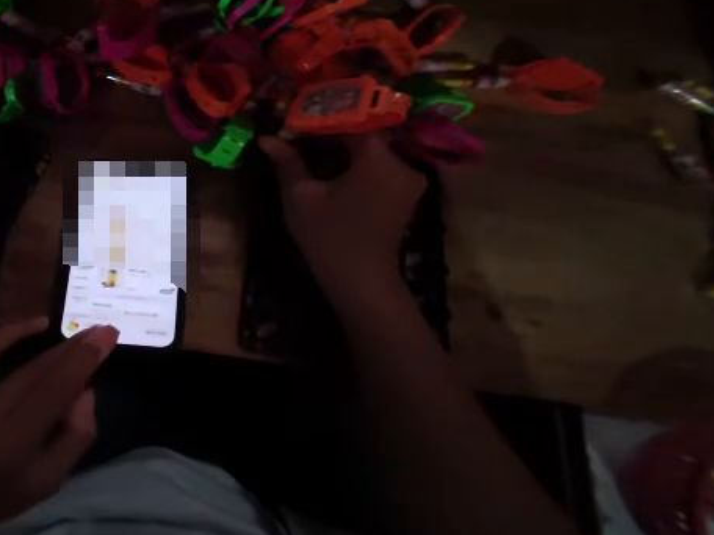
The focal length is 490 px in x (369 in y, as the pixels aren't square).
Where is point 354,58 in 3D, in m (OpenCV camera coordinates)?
(0.011, -0.193, 0.366)

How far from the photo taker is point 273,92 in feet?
1.040

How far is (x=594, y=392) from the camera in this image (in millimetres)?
437

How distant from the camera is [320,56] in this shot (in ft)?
1.080

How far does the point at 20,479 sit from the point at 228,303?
15.9 centimetres

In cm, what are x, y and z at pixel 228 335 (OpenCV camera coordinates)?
(-7.0, 5.7, 32.0)

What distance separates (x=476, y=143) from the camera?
0.386 meters

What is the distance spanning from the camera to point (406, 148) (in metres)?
0.380

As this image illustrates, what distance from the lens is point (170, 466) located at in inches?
13.25

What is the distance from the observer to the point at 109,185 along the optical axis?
0.952ft

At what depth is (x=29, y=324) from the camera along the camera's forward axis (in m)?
0.233

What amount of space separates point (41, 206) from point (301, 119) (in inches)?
6.59

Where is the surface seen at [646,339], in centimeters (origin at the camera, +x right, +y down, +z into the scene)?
(16.0, 4.9, 45.8)

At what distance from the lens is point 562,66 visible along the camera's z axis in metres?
0.421

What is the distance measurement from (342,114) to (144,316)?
184mm
